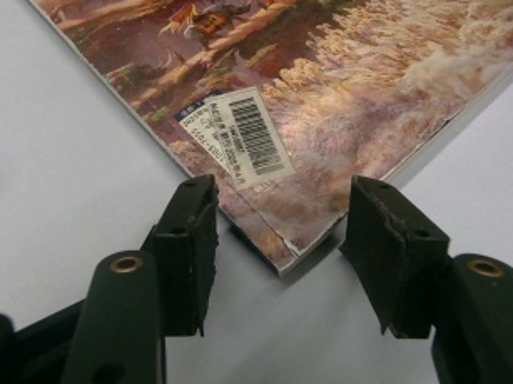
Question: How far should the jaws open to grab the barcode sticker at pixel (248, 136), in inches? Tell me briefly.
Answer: Maybe 0.7in.

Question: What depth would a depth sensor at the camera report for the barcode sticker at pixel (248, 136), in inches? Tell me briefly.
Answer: 4.4in.

